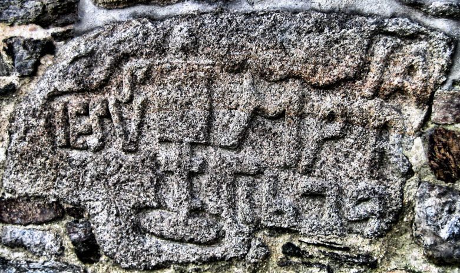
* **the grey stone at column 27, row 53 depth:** 1304 millimeters
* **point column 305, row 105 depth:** 1231 millimeters
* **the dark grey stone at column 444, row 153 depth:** 1180 millimeters
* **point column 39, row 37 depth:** 1306 millimeters
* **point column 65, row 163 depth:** 1302 millimeters
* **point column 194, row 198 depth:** 1269 millimeters
